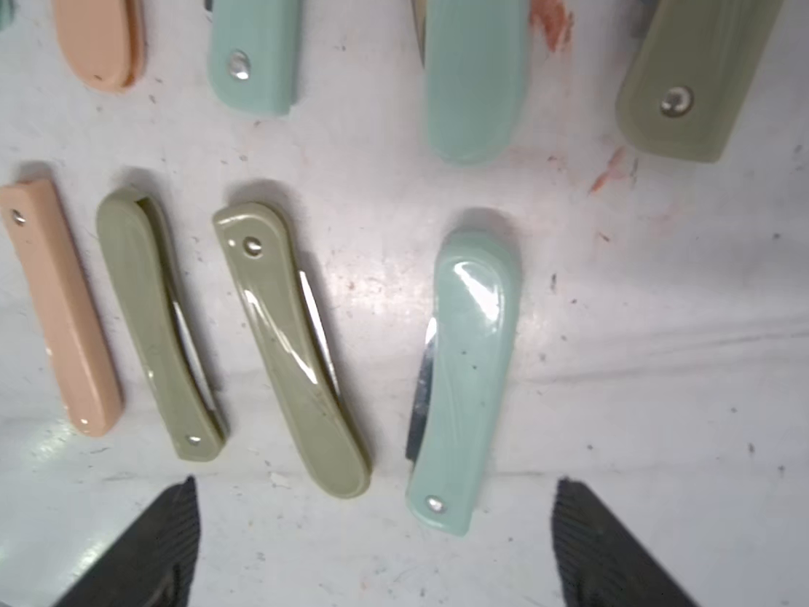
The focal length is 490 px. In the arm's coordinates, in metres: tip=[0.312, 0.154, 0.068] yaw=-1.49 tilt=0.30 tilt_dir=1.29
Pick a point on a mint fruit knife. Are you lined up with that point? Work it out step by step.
Mint fruit knife: pixel (470, 362)
Going straight down, the gripper lands at: (425, 357)
Error right in the image ≈ 0.013 m
Error up in the image ≈ 0.005 m
Image right, in the arm's axes = (cos(yaw), sin(yaw)) = (cos(-1.49), sin(-1.49)) = (0.081, -0.997)
Image up, in the arm's axes = (-sin(yaw), cos(yaw)) = (0.997, 0.081)
Move = error right × image right + error up × image up = 0.013 × (0.081, -0.997) + 0.005 × (0.997, 0.081) = (0.006, -0.013) m
Goal = tip + move = (0.312, 0.154) + (0.006, -0.013) = (0.318, 0.141) m
Length of the move = √(0.006² + (-0.013)²) = 0.014 m
Lined up (within 0.02 m)? 0.014 < 0.02, so yes
